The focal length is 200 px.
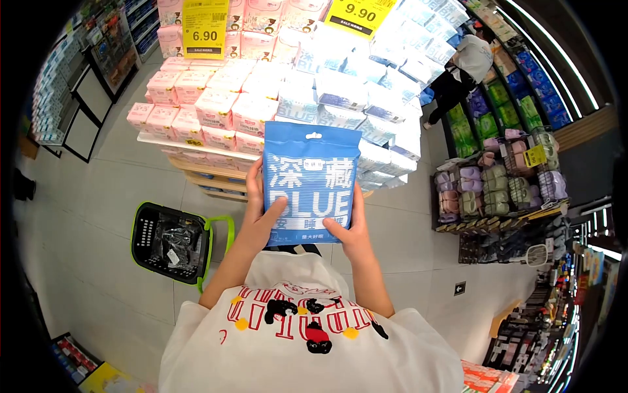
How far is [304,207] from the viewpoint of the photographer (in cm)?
29.9

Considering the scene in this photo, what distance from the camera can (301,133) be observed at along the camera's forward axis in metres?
0.29

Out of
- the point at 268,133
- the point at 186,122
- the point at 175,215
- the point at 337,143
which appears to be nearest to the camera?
the point at 268,133

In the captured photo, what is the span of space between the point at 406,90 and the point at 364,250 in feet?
1.52

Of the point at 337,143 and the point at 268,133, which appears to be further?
the point at 337,143

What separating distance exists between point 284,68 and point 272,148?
0.36m

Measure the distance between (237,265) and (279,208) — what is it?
124 millimetres

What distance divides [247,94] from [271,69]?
0.394 feet

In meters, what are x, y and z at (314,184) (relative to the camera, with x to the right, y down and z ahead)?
(-0.011, -0.019, 0.290)

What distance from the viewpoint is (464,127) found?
79.31 inches

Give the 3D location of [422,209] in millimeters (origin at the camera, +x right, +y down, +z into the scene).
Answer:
(1075, 123, 1960)

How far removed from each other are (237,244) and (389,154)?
0.51 metres

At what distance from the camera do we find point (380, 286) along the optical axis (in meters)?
0.36

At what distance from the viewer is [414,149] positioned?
594mm

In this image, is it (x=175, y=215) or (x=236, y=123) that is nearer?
(x=236, y=123)

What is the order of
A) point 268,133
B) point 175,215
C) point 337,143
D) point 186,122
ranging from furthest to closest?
1. point 175,215
2. point 186,122
3. point 337,143
4. point 268,133

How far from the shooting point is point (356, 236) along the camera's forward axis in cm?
32.4

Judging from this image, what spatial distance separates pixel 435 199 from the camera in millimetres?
1951

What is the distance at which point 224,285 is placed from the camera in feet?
0.99

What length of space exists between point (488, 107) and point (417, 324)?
2.53 metres

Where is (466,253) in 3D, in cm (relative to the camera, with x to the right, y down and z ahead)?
(165.2, 63.8, 180.5)

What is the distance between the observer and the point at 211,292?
311mm

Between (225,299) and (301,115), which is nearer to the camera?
(225,299)
